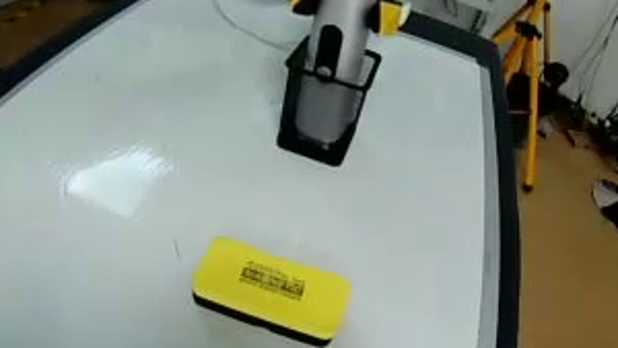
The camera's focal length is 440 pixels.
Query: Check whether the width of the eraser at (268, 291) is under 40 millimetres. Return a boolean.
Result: false
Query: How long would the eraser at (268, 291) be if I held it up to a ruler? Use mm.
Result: 109 millimetres
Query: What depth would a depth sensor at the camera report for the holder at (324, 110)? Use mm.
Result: 392 millimetres
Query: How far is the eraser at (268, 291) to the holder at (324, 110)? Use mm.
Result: 178 millimetres
